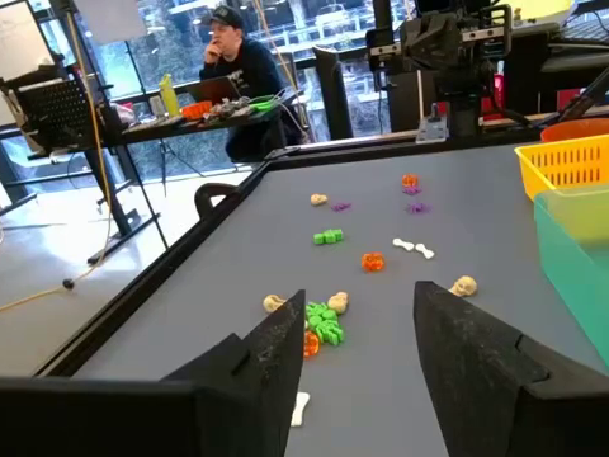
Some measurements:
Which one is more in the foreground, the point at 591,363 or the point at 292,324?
point at 292,324

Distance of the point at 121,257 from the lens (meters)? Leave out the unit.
2.79

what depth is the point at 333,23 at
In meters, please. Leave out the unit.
3.01

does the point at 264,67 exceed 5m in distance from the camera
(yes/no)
No.

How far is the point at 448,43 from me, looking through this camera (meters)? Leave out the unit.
0.49

